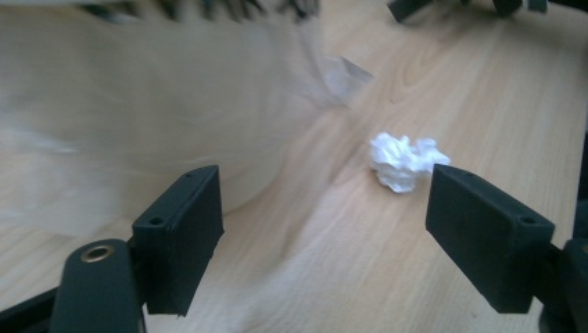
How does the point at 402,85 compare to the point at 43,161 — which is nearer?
the point at 43,161

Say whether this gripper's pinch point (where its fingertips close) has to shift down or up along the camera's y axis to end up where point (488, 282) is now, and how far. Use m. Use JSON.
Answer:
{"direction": "down", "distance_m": 0.023}

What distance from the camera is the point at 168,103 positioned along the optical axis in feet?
0.30

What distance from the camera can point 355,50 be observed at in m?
0.29

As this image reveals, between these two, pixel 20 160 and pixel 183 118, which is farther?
pixel 20 160

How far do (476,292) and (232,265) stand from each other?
12.6cm

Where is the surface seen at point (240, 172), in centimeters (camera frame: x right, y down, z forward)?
(-2.7, 0.4, 15.7)

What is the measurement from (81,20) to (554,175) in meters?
0.27

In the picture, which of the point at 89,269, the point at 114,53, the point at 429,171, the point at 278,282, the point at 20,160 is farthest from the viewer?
the point at 20,160

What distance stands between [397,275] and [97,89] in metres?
0.15

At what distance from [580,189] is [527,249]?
192 millimetres

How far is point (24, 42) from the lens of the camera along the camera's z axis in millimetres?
77

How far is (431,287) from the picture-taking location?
0.15 metres

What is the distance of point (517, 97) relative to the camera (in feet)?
0.83

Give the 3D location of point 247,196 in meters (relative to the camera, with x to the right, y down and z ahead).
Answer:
(-0.026, 0.017, 0.172)

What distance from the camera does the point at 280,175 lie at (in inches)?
7.55

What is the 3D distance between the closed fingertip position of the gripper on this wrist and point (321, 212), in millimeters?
68

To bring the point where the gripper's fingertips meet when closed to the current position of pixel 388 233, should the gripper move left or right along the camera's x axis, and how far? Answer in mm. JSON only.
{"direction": "right", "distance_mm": 44}

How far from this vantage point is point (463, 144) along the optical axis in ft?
0.71

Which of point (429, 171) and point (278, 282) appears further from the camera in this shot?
point (429, 171)

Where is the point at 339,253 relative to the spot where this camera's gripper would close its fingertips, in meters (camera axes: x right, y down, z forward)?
(0.014, 0.040, 0.050)

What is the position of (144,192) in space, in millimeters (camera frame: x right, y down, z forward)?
(-49, 9, 99)

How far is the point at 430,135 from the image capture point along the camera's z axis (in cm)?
22.1

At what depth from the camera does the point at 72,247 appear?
0.518 ft

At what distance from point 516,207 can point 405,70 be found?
227 mm

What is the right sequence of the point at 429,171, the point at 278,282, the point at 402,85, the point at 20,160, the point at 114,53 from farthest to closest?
the point at 402,85 → the point at 20,160 → the point at 429,171 → the point at 278,282 → the point at 114,53

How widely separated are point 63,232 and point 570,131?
1.162 ft
